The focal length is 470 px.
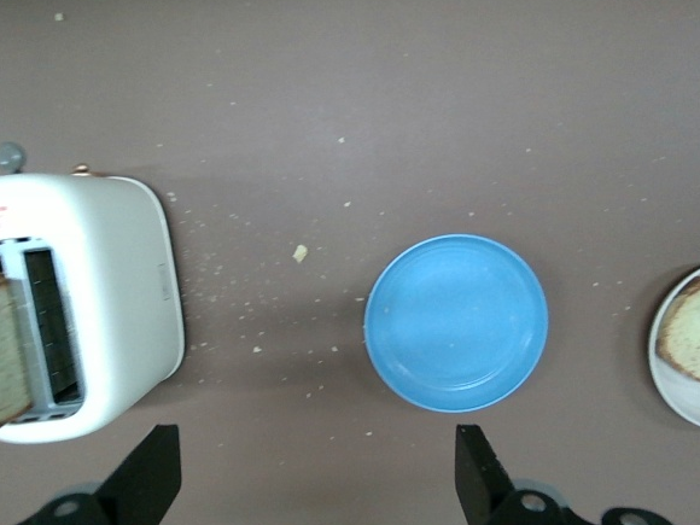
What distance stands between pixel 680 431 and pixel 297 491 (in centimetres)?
45.6

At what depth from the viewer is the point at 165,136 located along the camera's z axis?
1.676 ft

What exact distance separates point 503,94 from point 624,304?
0.894ft

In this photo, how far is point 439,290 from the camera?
0.523m

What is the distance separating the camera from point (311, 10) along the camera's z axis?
0.492 m

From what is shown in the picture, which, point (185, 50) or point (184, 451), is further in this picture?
point (184, 451)

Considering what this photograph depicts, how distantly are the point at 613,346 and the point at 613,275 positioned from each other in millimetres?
83

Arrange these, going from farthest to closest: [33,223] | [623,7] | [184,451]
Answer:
[184,451] > [623,7] > [33,223]

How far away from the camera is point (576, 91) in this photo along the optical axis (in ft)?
1.637

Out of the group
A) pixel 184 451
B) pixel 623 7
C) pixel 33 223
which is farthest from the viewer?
pixel 184 451

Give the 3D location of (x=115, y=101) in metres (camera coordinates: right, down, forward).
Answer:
(-0.257, -0.176, 0.507)

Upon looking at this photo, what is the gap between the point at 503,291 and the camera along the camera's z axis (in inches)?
20.45

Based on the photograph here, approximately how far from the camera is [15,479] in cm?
56.4

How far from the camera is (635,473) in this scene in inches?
21.72

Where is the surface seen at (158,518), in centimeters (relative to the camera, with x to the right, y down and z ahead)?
(-5.4, 7.2, 13.1)

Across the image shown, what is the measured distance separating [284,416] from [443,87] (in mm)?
413

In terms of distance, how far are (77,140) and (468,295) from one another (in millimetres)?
467

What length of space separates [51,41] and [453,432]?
62.8cm

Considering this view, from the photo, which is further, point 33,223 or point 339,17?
point 339,17

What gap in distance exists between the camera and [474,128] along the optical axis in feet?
1.659

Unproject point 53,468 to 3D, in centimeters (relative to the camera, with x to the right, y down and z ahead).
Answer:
(-35.8, 24.9, 56.2)

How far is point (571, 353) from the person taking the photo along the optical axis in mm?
535

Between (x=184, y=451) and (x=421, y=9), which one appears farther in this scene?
(x=184, y=451)
